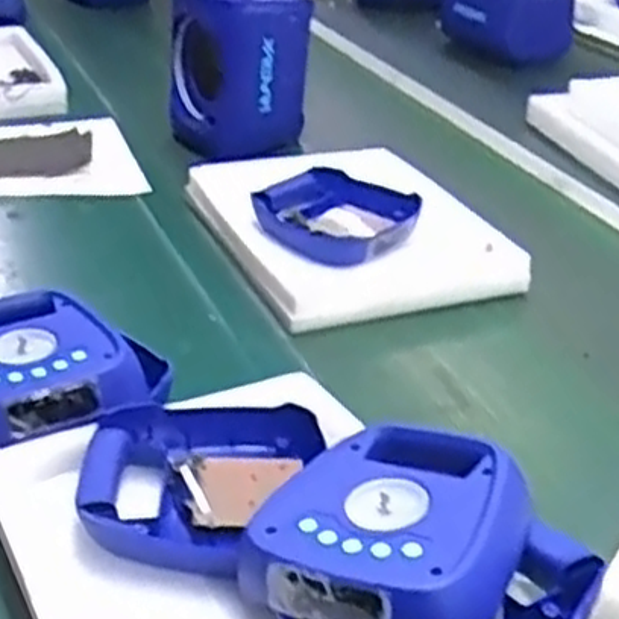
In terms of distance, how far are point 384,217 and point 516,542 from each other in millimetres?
656

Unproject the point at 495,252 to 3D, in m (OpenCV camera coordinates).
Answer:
(0.211, -0.064, 1.144)

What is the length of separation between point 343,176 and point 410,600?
793 mm

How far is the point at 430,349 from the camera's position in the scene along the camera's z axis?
1.032 m

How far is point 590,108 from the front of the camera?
1577 mm

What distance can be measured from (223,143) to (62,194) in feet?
1.026

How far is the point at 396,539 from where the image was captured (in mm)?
586

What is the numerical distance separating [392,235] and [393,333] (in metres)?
0.145

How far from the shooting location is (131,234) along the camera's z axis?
117.0 centimetres

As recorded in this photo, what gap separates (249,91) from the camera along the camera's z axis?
1.460 m

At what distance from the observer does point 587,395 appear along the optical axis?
997 millimetres

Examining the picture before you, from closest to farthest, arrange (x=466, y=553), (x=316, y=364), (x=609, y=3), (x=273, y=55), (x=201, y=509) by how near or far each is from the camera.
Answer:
(x=466, y=553)
(x=201, y=509)
(x=316, y=364)
(x=273, y=55)
(x=609, y=3)

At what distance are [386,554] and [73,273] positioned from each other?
58.8 cm

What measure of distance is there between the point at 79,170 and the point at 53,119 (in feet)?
0.788

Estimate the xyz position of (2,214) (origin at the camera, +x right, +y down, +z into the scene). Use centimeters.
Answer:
(-37.2, -11.5, 120.9)

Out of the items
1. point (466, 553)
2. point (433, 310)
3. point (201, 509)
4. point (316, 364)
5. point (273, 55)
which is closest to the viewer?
point (466, 553)

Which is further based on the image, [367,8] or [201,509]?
[367,8]

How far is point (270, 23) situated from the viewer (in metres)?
1.420

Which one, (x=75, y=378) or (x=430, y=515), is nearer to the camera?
(x=430, y=515)

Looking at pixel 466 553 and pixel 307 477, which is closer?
pixel 466 553

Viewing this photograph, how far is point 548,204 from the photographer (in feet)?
3.866

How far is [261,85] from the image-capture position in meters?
1.457

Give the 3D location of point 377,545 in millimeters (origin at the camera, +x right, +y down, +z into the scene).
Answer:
(40, 139, 581)
